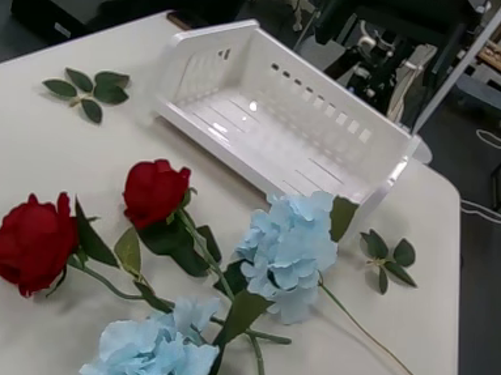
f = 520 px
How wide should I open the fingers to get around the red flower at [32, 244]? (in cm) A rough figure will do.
8 cm
